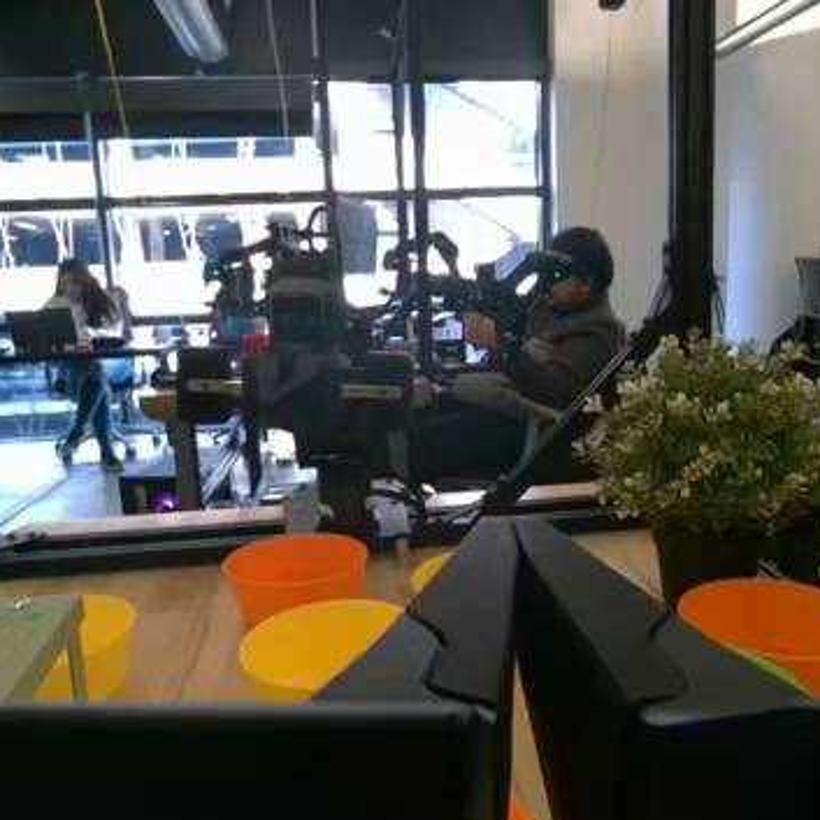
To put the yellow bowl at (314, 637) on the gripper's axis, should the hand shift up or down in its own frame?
down
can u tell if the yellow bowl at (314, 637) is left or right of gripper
left
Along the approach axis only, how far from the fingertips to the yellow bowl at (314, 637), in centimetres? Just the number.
34.8
